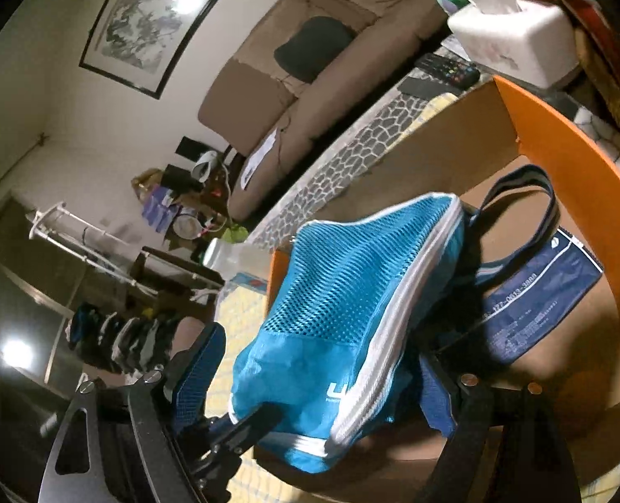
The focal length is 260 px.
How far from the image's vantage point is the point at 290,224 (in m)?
0.549

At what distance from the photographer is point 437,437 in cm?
14.2

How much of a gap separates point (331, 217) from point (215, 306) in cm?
113.2

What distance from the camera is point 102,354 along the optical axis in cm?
93.6

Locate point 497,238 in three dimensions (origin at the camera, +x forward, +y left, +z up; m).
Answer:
(0.176, -0.161, 0.012)

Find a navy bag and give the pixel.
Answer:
(544, 300)

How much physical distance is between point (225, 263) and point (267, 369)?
203mm

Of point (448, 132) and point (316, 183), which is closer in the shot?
point (448, 132)

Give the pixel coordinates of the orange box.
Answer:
(573,147)

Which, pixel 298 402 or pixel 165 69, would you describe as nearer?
pixel 298 402

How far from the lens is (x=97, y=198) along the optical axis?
1.608m

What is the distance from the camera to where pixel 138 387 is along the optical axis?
0.060m

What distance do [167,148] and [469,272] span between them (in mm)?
2165

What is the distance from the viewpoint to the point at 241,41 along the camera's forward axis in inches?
46.90

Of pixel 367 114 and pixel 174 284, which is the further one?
pixel 174 284

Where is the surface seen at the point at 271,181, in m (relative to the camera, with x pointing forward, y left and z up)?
(1.116, 0.174, 0.316)

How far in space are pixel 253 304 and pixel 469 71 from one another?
59.0 centimetres

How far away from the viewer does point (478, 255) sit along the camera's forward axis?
18.8 centimetres

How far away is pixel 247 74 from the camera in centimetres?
120.5
